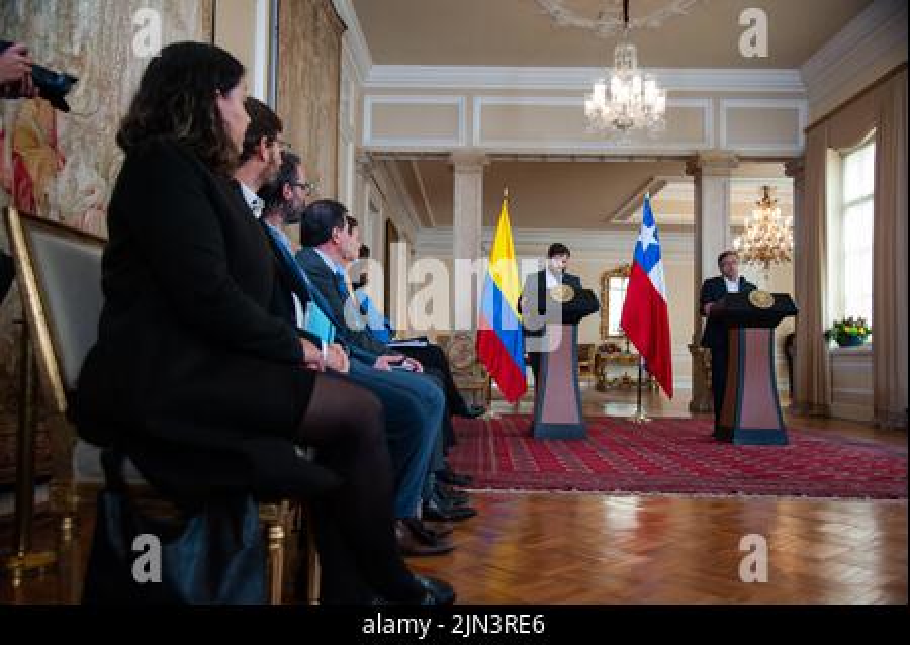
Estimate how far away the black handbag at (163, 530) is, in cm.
114.3
